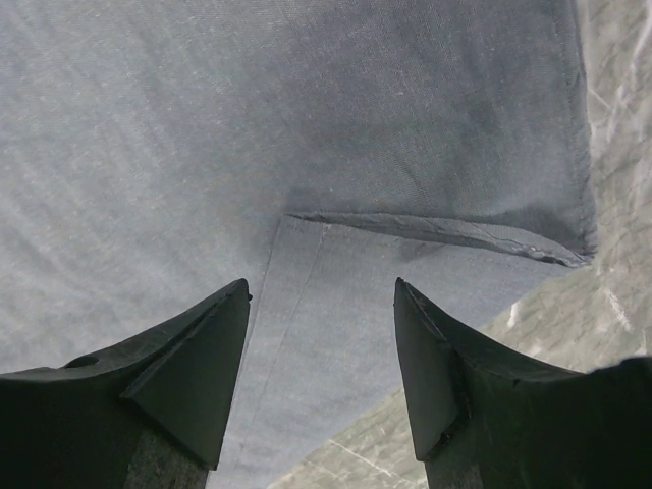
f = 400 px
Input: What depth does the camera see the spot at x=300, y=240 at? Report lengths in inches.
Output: 6.6 inches
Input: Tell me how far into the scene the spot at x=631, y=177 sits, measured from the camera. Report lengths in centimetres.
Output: 16.9 centimetres
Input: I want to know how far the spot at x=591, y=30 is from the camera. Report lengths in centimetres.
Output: 13.9 centimetres
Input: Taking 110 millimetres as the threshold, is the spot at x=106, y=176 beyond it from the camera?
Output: yes
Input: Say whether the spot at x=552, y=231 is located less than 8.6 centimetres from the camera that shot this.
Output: no
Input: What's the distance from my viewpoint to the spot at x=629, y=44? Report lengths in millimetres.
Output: 143 millimetres
